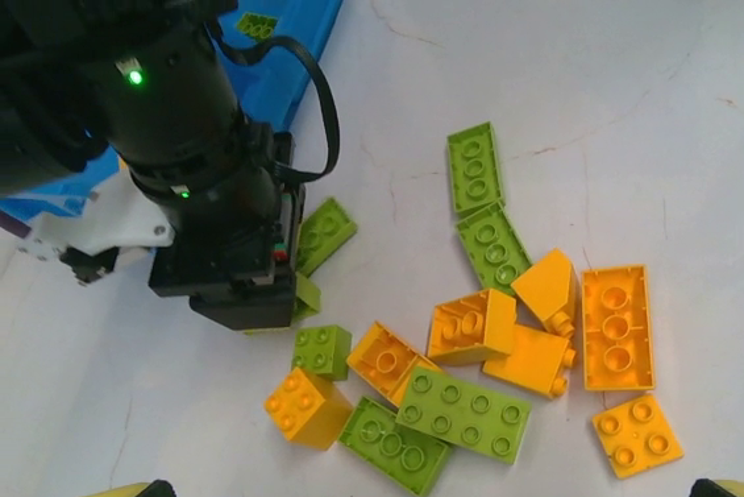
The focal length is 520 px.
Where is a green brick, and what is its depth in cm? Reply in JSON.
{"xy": [411, 458], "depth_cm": 28.5}
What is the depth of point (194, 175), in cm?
22.7
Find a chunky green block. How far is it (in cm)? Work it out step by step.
Pixel: (476, 418)
Endpoints: (406, 393), (521, 434)
Apparent size = sqrt((521 - 406)^2 + (434 - 393)^2) = 122 px
Actual size ≈ 6.2 cm
Distance from the camera = focal length * actual size / apparent size = 520 * 6.2 / 122 = 26.4 cm
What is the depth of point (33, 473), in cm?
42.4
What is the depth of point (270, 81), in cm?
40.1
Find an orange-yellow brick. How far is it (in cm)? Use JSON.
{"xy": [306, 408], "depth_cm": 28.7}
